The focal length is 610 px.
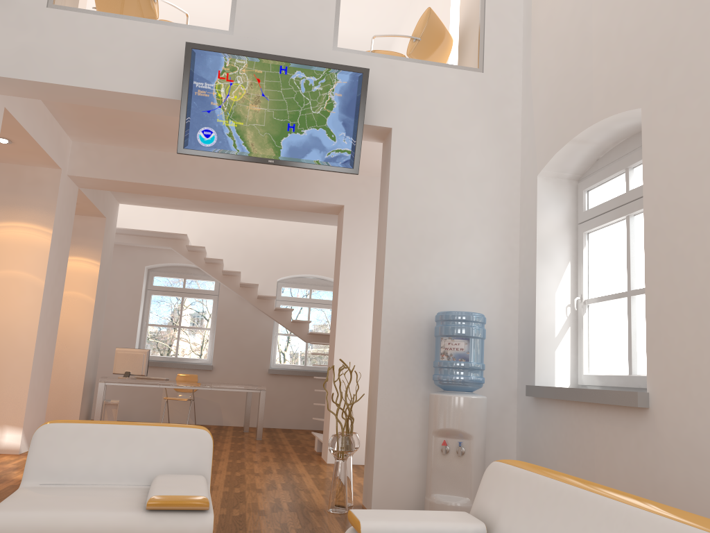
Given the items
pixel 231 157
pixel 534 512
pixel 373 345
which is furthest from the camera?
pixel 373 345

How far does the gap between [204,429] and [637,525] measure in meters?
2.29

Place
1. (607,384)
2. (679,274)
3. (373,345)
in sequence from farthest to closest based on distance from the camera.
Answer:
(373,345) → (607,384) → (679,274)

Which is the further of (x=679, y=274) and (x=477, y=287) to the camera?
(x=477, y=287)

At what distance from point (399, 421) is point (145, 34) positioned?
3.57 metres

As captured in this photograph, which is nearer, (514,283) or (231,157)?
(231,157)

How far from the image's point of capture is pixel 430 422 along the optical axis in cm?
440

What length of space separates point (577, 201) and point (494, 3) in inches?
76.5

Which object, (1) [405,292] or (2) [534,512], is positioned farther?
(1) [405,292]

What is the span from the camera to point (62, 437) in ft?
10.4

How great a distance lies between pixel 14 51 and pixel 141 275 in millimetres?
6444

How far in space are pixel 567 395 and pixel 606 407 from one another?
1.12 ft

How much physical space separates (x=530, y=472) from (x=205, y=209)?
798cm

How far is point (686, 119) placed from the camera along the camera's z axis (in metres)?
3.18

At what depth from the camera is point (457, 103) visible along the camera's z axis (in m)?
5.15

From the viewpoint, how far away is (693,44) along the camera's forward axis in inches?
125

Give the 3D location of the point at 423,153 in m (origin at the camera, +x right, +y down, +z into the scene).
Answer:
(0.56, -0.92, 5.03)

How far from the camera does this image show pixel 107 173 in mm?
6964

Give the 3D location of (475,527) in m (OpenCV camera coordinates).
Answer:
(0.49, 1.06, 2.50)

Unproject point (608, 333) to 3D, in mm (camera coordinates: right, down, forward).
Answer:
(1949, 515, 4729)

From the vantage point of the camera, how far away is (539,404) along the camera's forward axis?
446 centimetres

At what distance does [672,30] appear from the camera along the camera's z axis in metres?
3.35

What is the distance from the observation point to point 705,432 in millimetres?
2855
